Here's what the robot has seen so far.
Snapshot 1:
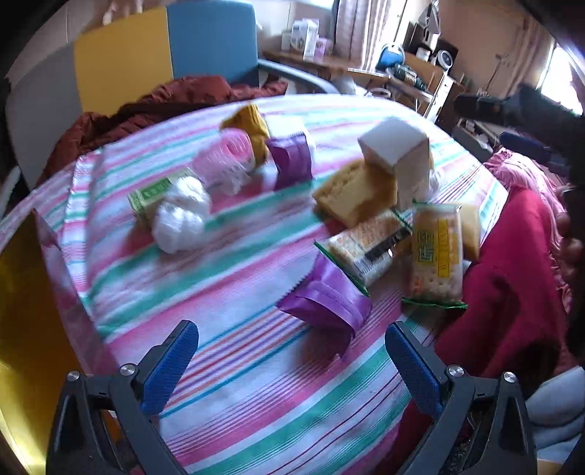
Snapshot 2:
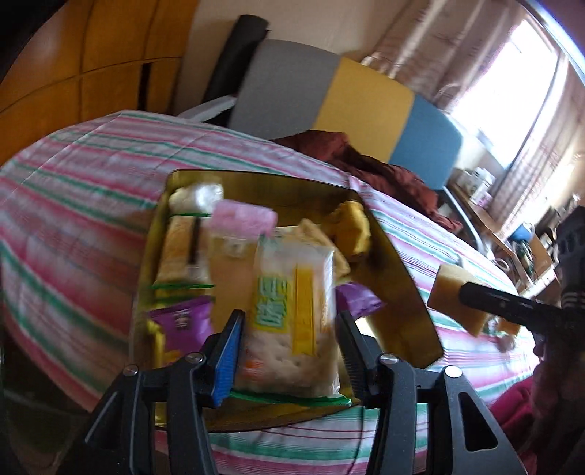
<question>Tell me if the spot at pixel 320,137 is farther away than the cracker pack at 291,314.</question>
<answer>Yes</answer>
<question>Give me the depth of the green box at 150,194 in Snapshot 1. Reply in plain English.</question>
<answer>Approximately 176 mm.</answer>
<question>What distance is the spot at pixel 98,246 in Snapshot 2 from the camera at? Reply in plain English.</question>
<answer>Approximately 192 mm.</answer>
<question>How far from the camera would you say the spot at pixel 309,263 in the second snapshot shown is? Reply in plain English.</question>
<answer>130 mm.</answer>
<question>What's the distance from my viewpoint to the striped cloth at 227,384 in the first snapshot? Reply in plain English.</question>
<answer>Looks like 130 mm.</answer>
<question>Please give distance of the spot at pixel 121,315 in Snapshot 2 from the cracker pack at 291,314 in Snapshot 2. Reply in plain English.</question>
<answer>approx 169 mm</answer>
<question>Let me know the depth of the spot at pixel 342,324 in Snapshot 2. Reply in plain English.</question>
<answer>The spot at pixel 342,324 in Snapshot 2 sits about 105 mm away.</answer>
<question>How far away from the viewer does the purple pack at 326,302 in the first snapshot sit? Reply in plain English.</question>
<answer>143 mm.</answer>
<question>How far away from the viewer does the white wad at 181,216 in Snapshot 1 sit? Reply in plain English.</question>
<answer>It's roughly 168 mm from the lens.</answer>
